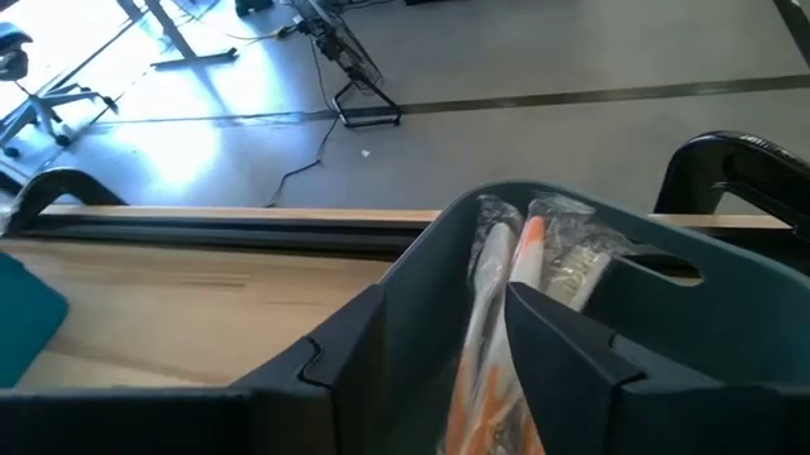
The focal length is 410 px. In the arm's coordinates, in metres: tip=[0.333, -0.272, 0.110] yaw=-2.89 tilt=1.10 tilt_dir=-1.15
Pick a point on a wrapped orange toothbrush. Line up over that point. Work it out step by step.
Wrapped orange toothbrush: pixel (476, 331)
Where the gripper would land: (492, 376)
Gap right in the image ~ -0.003 m
Gap up in the image ~ 0.017 m
Image right, in the arm's axes = (cos(yaw), sin(yaw)) = (cos(-2.89), sin(-2.89)) = (-0.969, -0.249)
Image up, in the arm's axes = (-sin(yaw), cos(yaw)) = (0.249, -0.969)
Move = gap right * image right + gap up * image up = -0.003 * (-0.969, -0.249) + 0.017 * (0.249, -0.969) = (0.007, -0.016) m
Target = tip + move = (0.333, -0.272) + (0.007, -0.016) = (0.340, -0.288) m
Length of the move = sqrt(0.007**2 + (-0.016)**2) = 0.017 m
Lined up before moving (within 0.02 m)? 0.017 < 0.02, so yes
